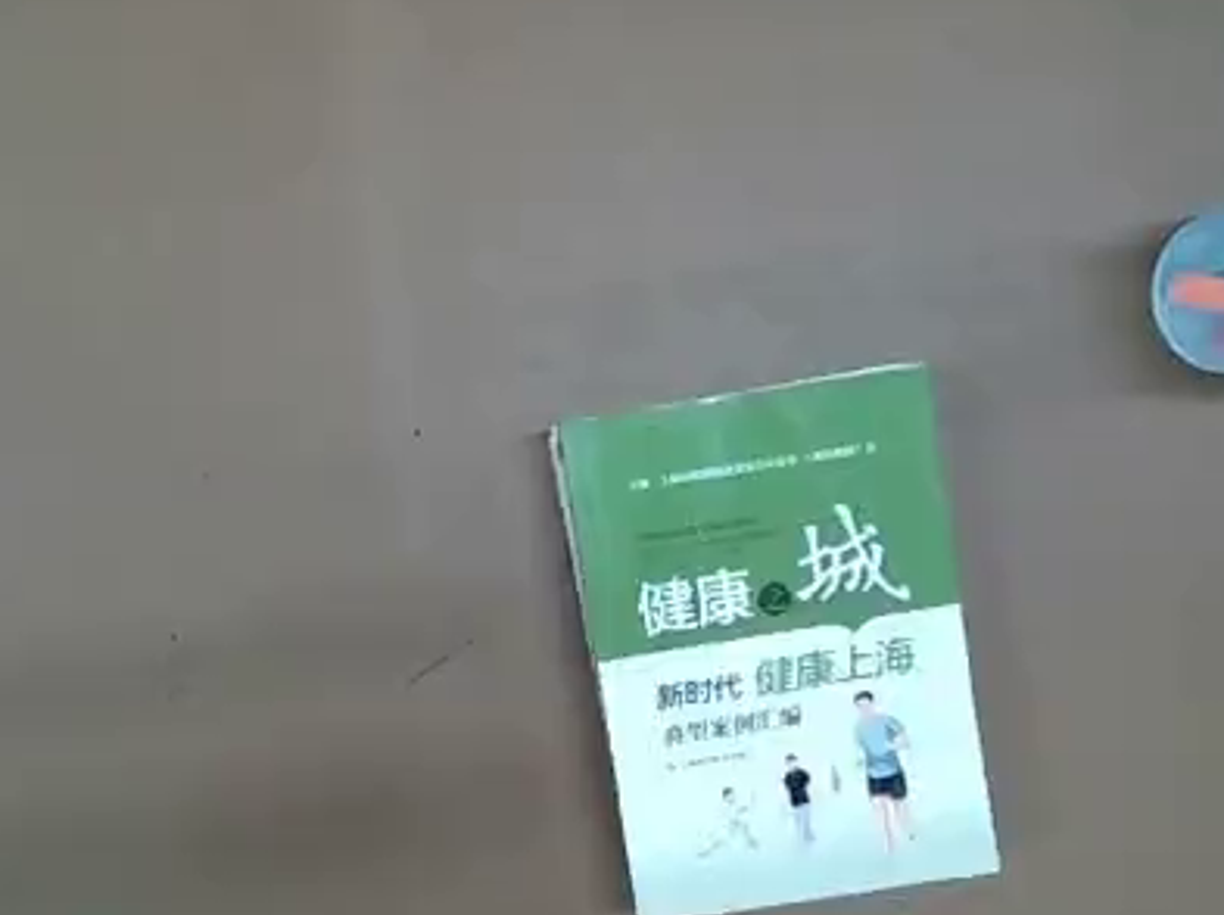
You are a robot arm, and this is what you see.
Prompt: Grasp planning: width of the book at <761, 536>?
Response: About 0.173 m.

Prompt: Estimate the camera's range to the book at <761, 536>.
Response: About 0.557 m.

